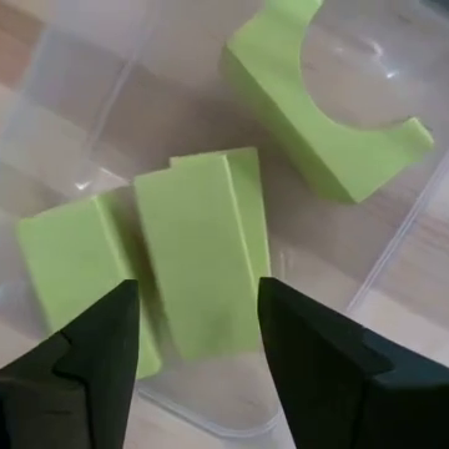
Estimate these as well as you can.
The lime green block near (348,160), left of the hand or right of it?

Right.

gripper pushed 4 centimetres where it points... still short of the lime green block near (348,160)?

No.

